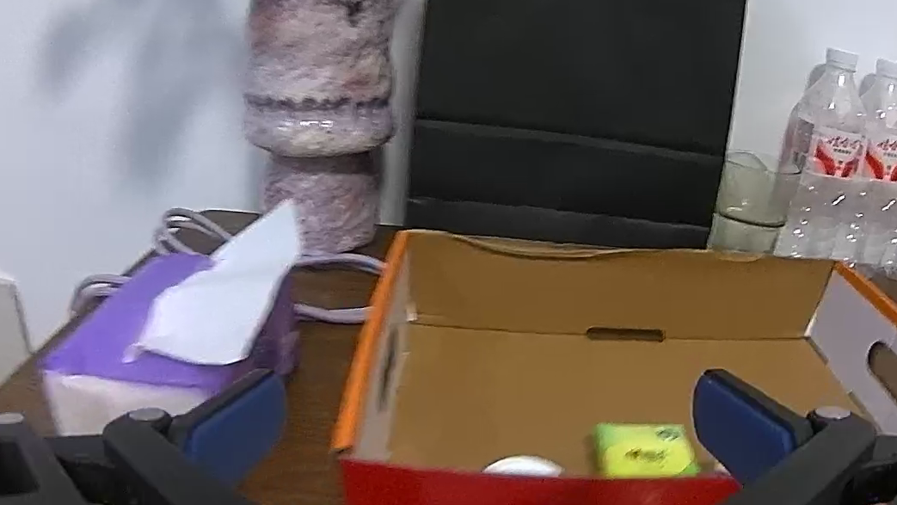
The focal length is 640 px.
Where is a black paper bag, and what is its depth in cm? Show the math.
Location: (582, 37)
Endpoints: (421, 47), (735, 85)
Apparent span = √((735 − 421)² + (85 − 47)²) = 316 px
Real span ≈ 24.7 cm
Distance from the camera = focal length × real span / apparent span = 640 × 24.7 / 316 = 50.0 cm
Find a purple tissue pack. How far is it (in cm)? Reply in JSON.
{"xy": [90, 378], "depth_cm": 25.2}
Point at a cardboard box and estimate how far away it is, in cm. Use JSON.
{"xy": [492, 352], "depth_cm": 42.6}
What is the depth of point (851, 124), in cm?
54.4
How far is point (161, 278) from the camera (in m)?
0.336
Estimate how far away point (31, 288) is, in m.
0.717
